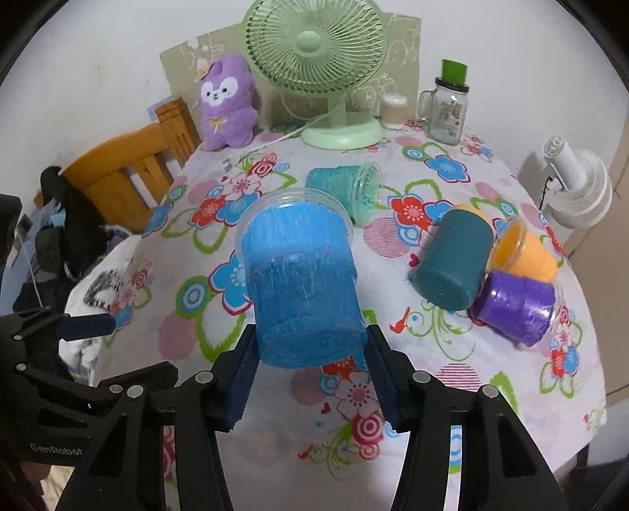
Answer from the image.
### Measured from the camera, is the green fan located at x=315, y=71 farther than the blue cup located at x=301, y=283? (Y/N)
Y

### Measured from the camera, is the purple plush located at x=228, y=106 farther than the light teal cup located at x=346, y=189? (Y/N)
Y

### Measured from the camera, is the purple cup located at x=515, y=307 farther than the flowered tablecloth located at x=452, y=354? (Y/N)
N

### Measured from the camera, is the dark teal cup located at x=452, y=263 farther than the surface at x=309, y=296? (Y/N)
Y

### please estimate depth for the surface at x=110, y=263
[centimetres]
Maybe 46.4 cm.

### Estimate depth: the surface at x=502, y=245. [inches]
I'd estimate 8.5 in.

